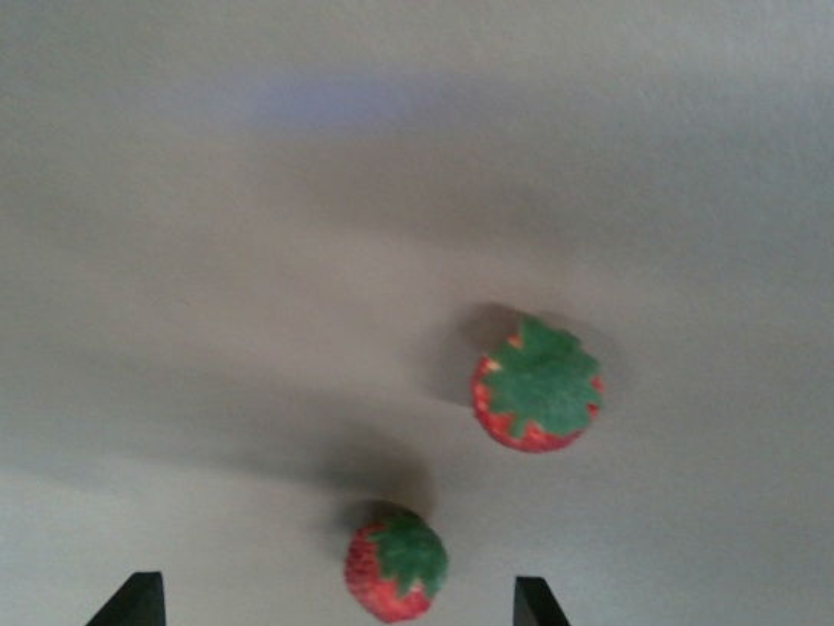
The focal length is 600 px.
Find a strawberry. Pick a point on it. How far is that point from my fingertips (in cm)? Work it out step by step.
Where the fingertips would meet: at (345, 586), depth ≈ 16.4 cm
Strawberry: at (538, 390), depth ≈ 13.8 cm
Forward = object depth - fingertip depth = 13.8 - 16.4 = -2.6 cm
Right of the fingertips ≈ 4.7 cm
Down from the fingertips ≈ -5.5 cm
Total distance = sqrt(forward^2 + right^2 + down^2) = sqrt((-2.6)^2 + 4.7^2 + (-5.5)^2) = 7.7 cm
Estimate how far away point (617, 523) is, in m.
0.195
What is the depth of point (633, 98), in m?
0.126
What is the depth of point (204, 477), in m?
0.192
